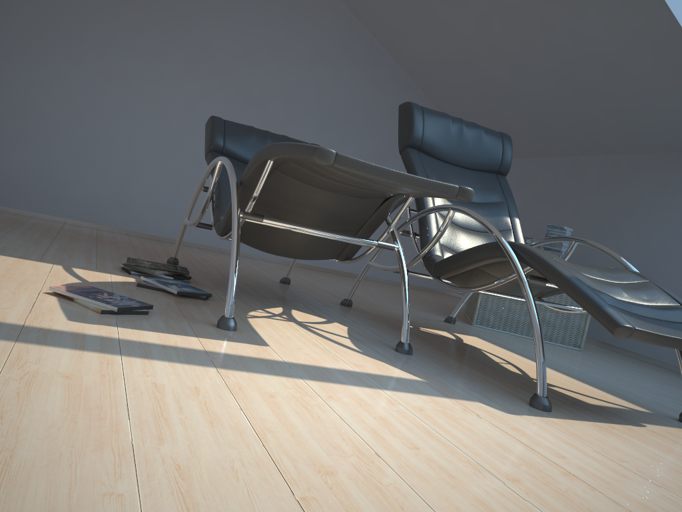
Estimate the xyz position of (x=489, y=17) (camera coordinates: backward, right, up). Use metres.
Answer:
(-4.34, 1.09, 1.76)

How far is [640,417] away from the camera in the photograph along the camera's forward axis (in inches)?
88.0

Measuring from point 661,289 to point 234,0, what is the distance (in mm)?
4281

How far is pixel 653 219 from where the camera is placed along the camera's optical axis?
431 centimetres

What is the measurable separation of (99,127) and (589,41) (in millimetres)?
3791

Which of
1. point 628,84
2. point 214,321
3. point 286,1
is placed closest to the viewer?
point 214,321

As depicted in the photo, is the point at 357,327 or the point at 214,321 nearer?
the point at 214,321

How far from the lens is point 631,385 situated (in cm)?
297

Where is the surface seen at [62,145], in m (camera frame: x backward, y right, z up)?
(-4.81, -2.27, 0.90)

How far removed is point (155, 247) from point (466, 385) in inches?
123

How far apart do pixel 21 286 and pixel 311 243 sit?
1.25m

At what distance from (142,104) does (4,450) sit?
4.53 metres

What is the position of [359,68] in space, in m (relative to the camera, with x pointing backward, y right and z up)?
(-5.70, 0.18, 1.81)

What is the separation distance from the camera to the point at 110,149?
4953mm

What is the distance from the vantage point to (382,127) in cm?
587

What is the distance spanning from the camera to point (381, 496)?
1053 mm

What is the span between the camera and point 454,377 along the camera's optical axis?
2.20m

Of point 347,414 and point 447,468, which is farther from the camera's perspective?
point 347,414

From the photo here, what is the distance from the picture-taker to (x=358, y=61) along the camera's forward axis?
568 cm

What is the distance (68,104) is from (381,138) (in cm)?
282

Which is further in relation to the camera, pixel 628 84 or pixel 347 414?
pixel 628 84

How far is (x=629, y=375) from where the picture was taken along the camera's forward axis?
10.8ft

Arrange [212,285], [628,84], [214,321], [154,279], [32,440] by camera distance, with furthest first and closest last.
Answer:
[628,84], [212,285], [154,279], [214,321], [32,440]
